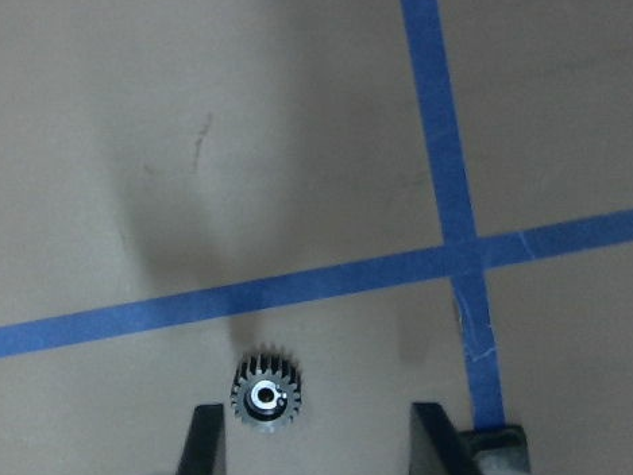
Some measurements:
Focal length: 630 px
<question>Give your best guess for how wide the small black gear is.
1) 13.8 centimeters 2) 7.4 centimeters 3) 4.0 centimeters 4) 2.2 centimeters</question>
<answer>4)</answer>
